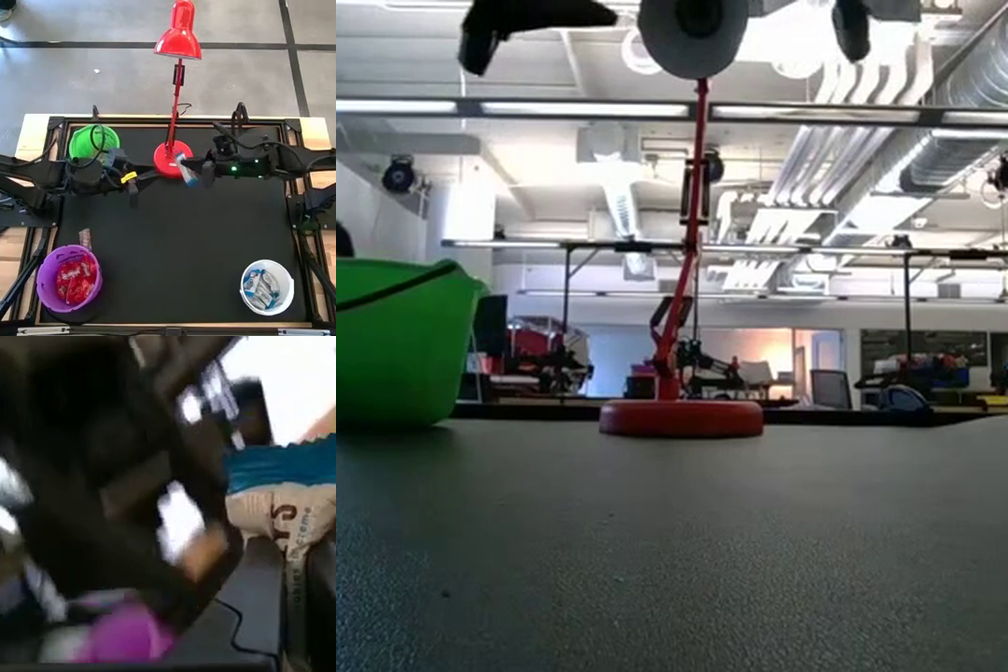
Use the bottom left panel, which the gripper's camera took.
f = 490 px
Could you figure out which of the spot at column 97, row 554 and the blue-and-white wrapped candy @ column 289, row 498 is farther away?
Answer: The spot at column 97, row 554
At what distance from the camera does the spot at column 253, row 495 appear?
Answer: About 10.6 cm
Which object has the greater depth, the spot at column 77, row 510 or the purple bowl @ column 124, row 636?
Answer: The purple bowl @ column 124, row 636
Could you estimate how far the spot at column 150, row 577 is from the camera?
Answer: About 19.9 cm
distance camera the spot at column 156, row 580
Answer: About 19.8 cm
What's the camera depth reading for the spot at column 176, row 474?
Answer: About 24.7 cm
